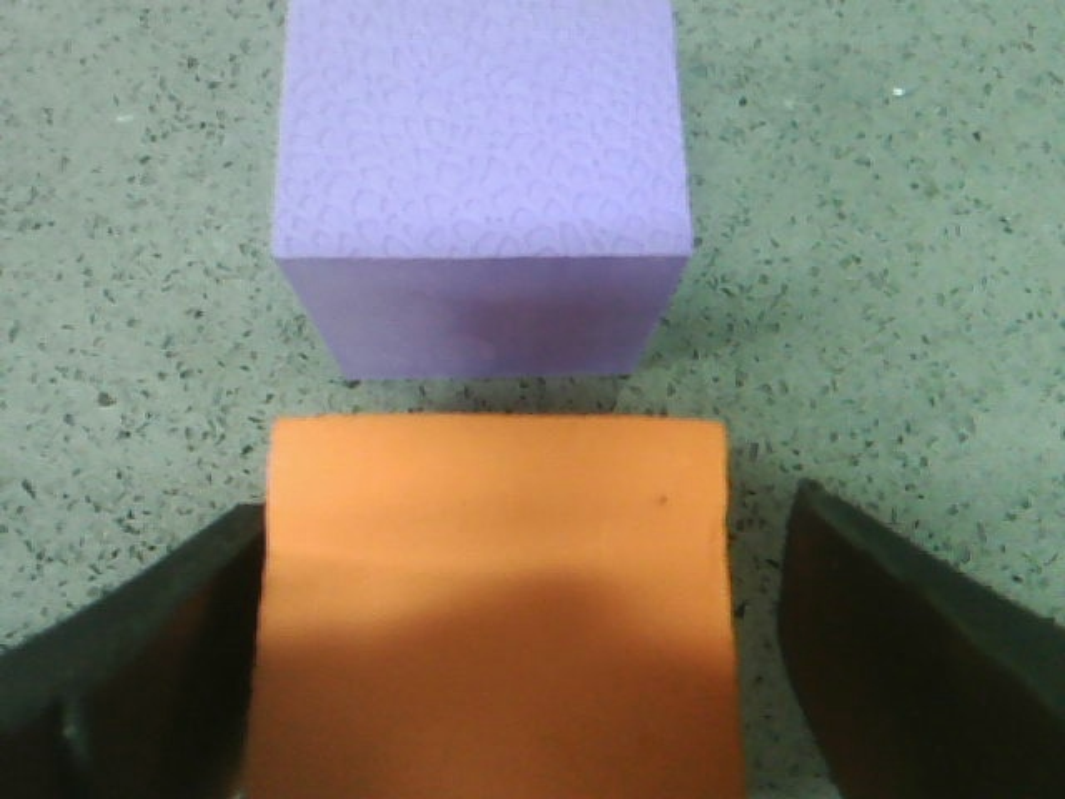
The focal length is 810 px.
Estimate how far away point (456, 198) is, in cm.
11.8
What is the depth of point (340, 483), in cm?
10.6
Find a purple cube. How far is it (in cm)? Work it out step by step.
Position in the image: (483, 217)
Edges: (277, 188), (686, 188)
Span in pixels = 686 − 277 = 409 px
Real span ≈ 5.9 cm
Distance from the camera = focal length × real span ÷ span in pixels = 810 × 5.9 ÷ 409 = 11.7 cm
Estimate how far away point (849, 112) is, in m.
0.197
